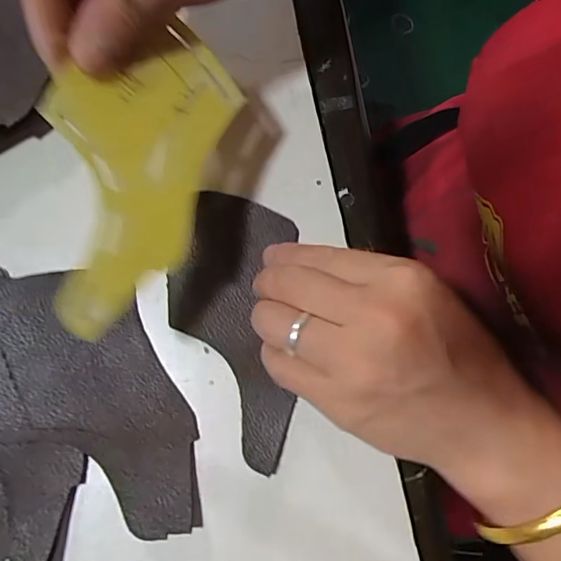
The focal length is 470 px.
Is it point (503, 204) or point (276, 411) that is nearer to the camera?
point (503, 204)

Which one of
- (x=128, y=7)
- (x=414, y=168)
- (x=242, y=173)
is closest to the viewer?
(x=128, y=7)

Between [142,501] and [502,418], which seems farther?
[142,501]

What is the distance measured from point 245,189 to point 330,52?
106 mm

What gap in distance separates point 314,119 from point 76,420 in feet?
0.693

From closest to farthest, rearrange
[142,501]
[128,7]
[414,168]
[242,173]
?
[128,7] → [142,501] → [242,173] → [414,168]

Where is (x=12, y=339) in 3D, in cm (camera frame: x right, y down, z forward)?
(-13.9, 3.0, 24.3)

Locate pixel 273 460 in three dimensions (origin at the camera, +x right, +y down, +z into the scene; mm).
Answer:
(-3, 92, 240)

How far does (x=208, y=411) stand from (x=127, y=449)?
0.044 meters

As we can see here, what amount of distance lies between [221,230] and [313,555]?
0.579 feet

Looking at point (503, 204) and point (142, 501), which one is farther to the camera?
point (142, 501)

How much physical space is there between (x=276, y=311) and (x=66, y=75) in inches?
5.26

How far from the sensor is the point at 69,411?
9.45 inches

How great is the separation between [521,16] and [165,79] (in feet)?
0.514

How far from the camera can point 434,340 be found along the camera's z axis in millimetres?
187

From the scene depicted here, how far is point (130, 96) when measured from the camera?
0.207 metres

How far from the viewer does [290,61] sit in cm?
28.3

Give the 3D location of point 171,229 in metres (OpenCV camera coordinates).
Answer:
(-0.049, -0.023, 0.211)

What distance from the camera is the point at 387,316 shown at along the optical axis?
18.6 cm

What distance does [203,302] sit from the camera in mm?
256

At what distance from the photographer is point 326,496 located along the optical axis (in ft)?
0.799

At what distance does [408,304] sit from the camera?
187 mm

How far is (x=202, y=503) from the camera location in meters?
0.240
